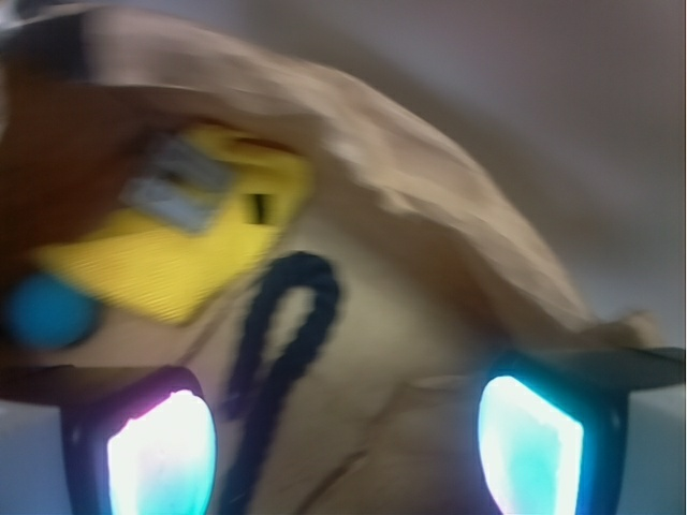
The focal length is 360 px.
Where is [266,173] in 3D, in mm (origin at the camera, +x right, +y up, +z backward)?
(-31, 47, -186)

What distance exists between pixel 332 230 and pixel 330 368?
7.3 centimetres

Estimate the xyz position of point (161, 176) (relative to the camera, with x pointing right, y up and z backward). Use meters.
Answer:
(-0.085, 0.044, -0.180)

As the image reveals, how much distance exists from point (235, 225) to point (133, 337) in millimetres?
82

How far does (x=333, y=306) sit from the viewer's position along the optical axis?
186mm

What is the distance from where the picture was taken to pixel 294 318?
7.40 inches

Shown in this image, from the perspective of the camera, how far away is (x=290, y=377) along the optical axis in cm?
18.0

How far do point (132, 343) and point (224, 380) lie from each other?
5.4 cm

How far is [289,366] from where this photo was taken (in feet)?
0.593

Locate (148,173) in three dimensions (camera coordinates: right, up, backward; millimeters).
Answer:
(-92, 46, -180)

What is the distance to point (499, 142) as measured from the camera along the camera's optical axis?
0.647 ft

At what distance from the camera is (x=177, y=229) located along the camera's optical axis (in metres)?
0.181

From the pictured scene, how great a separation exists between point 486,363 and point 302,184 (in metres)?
0.133

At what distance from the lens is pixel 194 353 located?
18.7cm

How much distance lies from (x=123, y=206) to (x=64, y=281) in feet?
0.160

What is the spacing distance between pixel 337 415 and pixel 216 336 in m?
0.076

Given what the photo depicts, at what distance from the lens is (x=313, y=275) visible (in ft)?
0.620

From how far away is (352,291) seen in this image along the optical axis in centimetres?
18.7
